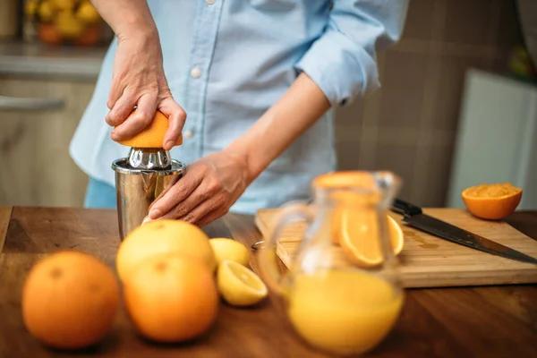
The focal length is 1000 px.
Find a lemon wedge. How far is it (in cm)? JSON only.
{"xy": [239, 285], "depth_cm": 100.8}
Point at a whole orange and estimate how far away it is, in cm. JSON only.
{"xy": [163, 244], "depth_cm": 97.1}
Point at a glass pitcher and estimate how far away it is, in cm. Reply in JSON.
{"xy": [341, 262], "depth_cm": 92.1}
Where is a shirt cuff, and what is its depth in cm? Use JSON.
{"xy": [339, 68], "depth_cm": 137.9}
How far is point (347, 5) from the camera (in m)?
1.426
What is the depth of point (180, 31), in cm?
146.9
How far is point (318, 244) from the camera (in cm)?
90.8
